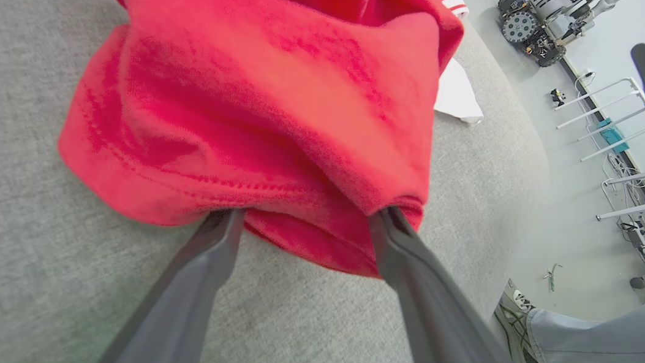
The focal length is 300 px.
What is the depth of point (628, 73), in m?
2.473
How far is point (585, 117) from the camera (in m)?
2.656
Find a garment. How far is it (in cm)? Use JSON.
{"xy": [252, 105], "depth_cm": 8.0}
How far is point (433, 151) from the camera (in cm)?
22.5
